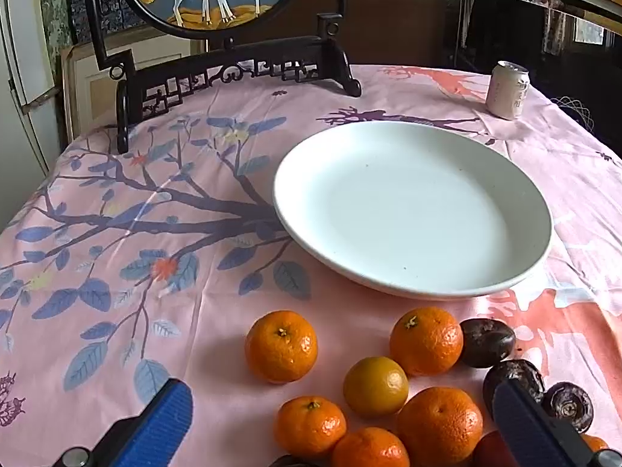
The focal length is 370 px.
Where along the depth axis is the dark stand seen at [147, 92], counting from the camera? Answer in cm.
47
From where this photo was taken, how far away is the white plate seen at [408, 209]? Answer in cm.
34
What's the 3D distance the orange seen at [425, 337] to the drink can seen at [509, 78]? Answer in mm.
487
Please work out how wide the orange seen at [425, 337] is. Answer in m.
0.04
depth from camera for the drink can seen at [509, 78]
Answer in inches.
19
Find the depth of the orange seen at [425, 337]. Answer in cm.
21
